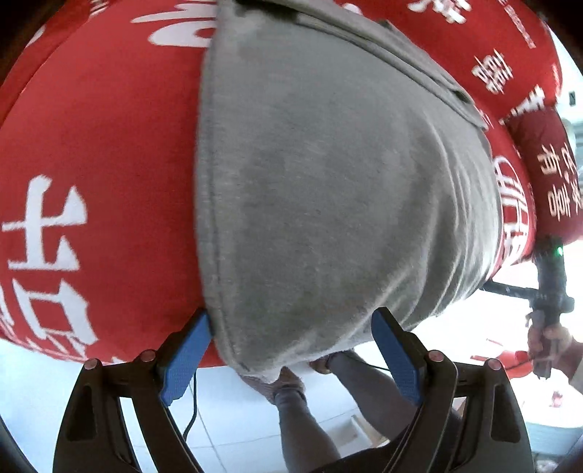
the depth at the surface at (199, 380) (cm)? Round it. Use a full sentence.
Measured from the camera, the surface at (199, 380) is 51 cm away.
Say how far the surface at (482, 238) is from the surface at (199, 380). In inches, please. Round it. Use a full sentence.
The Euclidean distance from the surface at (482, 238) to the surface at (199, 380) measures 27 in.
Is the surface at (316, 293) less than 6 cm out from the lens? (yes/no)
no
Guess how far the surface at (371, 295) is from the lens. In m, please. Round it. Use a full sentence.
The surface at (371, 295) appears at a camera distance of 0.12 m.
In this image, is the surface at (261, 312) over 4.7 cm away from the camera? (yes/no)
yes
